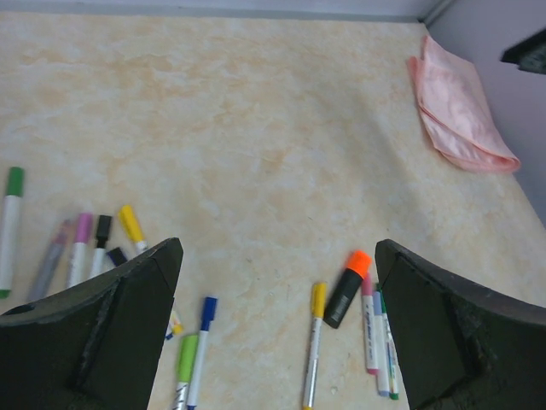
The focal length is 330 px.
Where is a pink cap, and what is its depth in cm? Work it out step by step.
Position in the image: (86, 218)
Edge pixels: (81, 242), (86, 213)
Span in pixels = √((86 − 81)² + (242 − 213)²) = 29 px
True span ≈ 2.9 cm
Distance from the camera = focal length × true span / span in pixels = 330 × 2.9 / 29 = 33.0 cm
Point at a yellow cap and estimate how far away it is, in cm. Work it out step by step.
Position in the image: (319, 288)
Edge pixels: (317, 316), (320, 283)
Span in pixels = √((320 − 317)² + (316 − 283)²) = 33 px
True span ≈ 3.9 cm
Distance from the camera = focal length × true span / span in pixels = 330 × 3.9 / 33 = 39.0 cm
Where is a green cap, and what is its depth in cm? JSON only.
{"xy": [15, 178], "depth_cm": 31.3}
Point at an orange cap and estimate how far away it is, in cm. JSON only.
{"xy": [359, 262], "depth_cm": 43.4}
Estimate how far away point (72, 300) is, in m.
0.083
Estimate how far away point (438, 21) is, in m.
0.803
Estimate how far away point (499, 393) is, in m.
0.068
